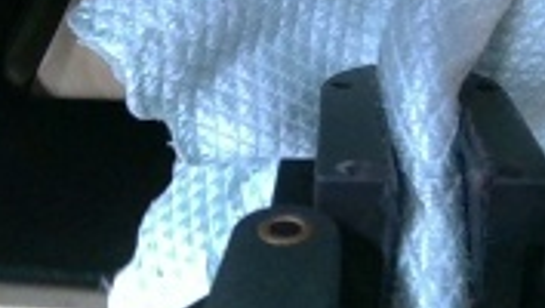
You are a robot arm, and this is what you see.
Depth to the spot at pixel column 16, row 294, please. 10.5 cm
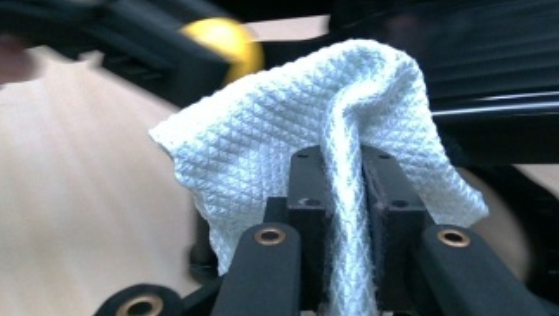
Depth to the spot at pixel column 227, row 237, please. 11.9 cm
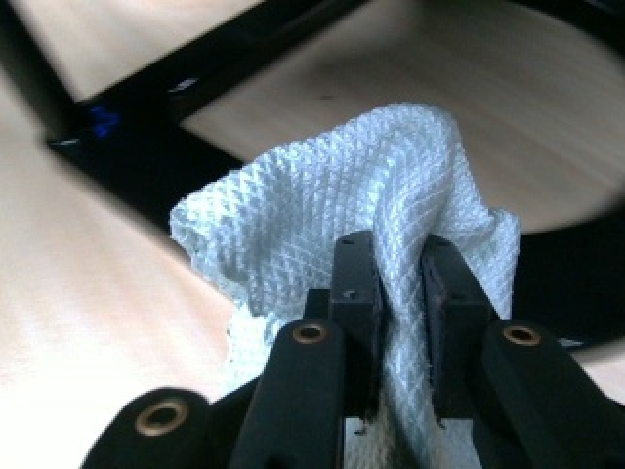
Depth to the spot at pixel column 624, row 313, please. 12.0 cm
